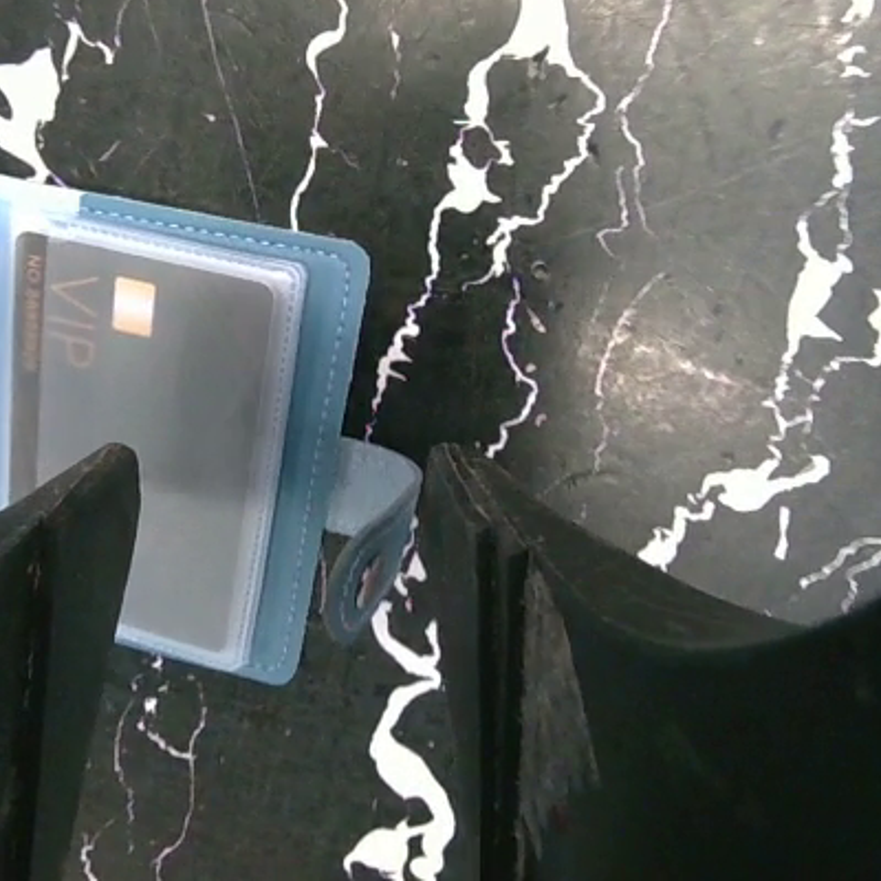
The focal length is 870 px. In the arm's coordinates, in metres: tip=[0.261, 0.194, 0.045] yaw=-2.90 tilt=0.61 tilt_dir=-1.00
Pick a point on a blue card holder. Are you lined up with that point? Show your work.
Blue card holder: at (186, 335)
Where the gripper would land if lowered straight down: (311, 406)
Error right in the picture: about -0.024 m
Error up in the picture: about 0.014 m
Picture right, in the arm's axes = (cos(yaw), sin(yaw)) = (cos(-2.90), sin(-2.90)) = (-0.971, -0.239)
Picture up, in the arm's axes = (-sin(yaw), cos(yaw)) = (0.239, -0.971)
Move = error right * picture right + error up * picture up = -0.024 * (-0.971, -0.239) + 0.014 * (0.239, -0.971) = (0.027, -0.008) m
New position = tip + move = (0.261, 0.194) + (0.027, -0.008) = (0.288, 0.186) m
Distance to move = sqrt(0.027^2 + (-0.008)^2) = 0.028 m
Lined up (within 0.02 m)? 0.028 >= 0.02, so no
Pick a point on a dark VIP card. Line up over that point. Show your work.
Dark VIP card: at (146, 353)
Where the gripper would land if lowered straight down: (311, 406)
Error right in the picture: about -0.033 m
Error up in the picture: about 0.010 m
Picture right, in the arm's axes = (cos(yaw), sin(yaw)) = (cos(-2.90), sin(-2.90)) = (-0.971, -0.239)
Picture up, in the arm's axes = (-sin(yaw), cos(yaw)) = (0.239, -0.971)
Move = error right * picture right + error up * picture up = -0.033 * (-0.971, -0.239) + 0.010 * (0.239, -0.971) = (0.034, -0.002) m
New position = tip + move = (0.261, 0.194) + (0.034, -0.002) = (0.295, 0.192) m
Distance to move = sqrt(0.034^2 + (-0.002)^2) = 0.034 m
Lined up already (within 0.02 m)? 0.034 >= 0.02, so no
